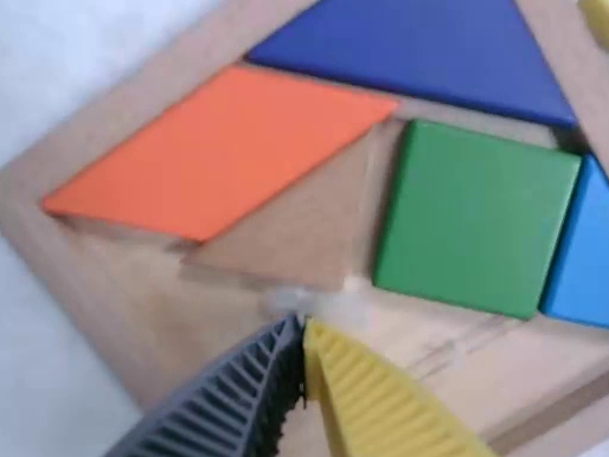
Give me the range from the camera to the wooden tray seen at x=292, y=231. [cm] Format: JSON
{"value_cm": 11.2}
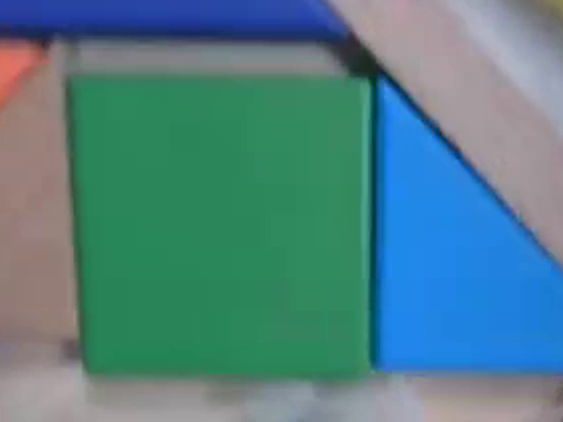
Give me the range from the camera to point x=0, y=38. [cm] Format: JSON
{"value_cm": 11.0}
